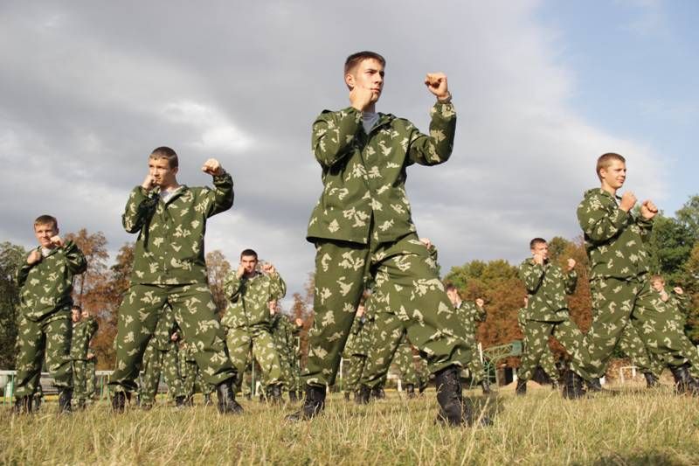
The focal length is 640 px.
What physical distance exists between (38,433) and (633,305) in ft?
20.3

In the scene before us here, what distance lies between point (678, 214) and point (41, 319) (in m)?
60.8

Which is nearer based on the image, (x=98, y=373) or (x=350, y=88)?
(x=350, y=88)

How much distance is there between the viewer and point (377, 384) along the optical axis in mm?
8719

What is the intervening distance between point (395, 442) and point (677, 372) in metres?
5.53

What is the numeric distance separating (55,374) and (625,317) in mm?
6618

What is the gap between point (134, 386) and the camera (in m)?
6.58

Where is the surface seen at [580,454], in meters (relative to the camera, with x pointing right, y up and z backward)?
(1.10, -1.05, -3.04)

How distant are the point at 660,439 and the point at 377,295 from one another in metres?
2.17

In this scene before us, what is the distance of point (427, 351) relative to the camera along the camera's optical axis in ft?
14.3

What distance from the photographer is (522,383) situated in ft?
33.4

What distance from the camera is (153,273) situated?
6520mm

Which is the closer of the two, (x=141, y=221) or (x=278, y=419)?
(x=278, y=419)

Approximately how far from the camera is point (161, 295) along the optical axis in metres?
6.52

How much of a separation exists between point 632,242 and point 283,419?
4.63 meters

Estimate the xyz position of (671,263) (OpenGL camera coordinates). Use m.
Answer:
(27.73, -2.63, -55.22)

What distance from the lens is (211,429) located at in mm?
4188

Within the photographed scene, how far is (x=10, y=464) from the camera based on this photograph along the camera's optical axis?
294 centimetres

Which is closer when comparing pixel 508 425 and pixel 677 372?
pixel 508 425

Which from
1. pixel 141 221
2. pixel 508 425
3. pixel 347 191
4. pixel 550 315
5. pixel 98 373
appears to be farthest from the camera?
pixel 98 373

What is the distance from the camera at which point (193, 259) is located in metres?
6.63

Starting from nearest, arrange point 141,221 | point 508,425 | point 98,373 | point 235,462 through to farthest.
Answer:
point 235,462 → point 508,425 → point 141,221 → point 98,373

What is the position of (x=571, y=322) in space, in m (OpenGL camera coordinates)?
(3.85, -1.54, -11.10)
